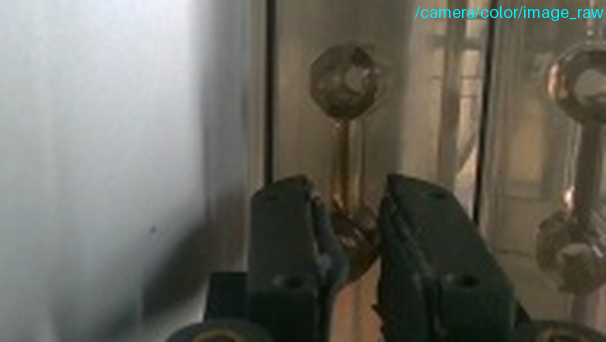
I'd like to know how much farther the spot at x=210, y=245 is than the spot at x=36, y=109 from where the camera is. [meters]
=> 0.025
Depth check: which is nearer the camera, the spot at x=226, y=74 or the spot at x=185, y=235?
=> spot at x=185, y=235
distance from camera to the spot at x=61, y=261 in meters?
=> 0.072
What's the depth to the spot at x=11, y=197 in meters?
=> 0.064
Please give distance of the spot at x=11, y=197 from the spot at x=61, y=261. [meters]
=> 0.011
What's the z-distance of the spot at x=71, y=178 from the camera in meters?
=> 0.073
